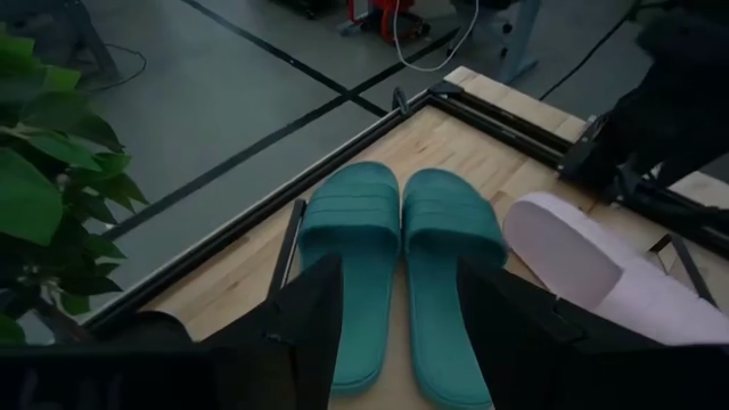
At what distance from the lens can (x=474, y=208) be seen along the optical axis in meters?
0.376

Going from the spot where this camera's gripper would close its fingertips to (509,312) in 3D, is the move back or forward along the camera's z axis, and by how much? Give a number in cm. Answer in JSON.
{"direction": "back", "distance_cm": 3.6}

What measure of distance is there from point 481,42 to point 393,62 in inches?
28.85

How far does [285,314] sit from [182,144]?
7.087 ft

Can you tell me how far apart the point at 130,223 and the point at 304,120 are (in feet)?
3.371

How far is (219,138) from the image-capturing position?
6.561ft

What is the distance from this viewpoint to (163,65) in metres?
2.440

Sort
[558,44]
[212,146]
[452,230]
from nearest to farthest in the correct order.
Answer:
[452,230], [212,146], [558,44]

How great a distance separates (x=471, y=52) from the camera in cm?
265.3

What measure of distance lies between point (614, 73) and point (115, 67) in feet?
10.900

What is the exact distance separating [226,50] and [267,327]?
2933 mm

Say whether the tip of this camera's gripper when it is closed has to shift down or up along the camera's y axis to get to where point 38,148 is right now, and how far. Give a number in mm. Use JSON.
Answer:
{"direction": "up", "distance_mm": 48}

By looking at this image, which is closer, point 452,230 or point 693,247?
point 452,230

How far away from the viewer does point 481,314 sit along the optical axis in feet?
0.288

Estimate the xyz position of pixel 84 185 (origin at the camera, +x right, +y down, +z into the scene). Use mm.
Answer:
(-170, -14, 220)

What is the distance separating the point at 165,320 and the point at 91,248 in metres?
0.202

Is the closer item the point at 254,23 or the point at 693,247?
the point at 693,247

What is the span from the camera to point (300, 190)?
651 mm

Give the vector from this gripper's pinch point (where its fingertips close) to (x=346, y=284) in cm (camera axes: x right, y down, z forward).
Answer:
(-2.9, 5.1, 22.9)

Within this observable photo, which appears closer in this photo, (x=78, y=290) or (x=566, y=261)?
(x=78, y=290)

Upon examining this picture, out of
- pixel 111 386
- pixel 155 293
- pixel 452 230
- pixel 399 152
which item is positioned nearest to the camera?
pixel 111 386

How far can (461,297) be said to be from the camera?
0.334 ft

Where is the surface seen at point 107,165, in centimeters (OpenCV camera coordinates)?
(-16.2, -2.6, 22.9)

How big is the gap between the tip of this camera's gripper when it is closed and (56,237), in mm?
203

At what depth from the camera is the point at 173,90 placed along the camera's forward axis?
7.440ft

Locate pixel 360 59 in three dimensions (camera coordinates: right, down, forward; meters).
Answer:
(-0.047, -1.037, 2.574)

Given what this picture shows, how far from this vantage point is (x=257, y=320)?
2.56 inches
